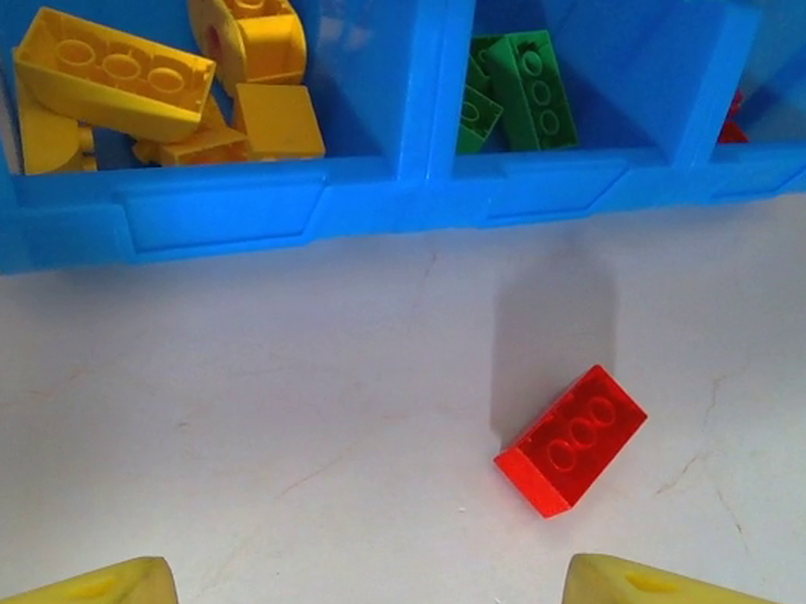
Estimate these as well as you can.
Suppose the frame gets spun around a half turn. Would the green brick @ (522, 64) then be to the left or right of the yellow-orange lego @ (96, 75)?
Answer: Left.
Suppose the photo fades out column by column, beginning on the right. Is the yellow-orange lego @ (96, 75) gone before the middle of the picture?
Answer: No.
Is the gripper's right side, from the camera's view, the side facing the green brick @ (522, 64)?
Answer: Yes.
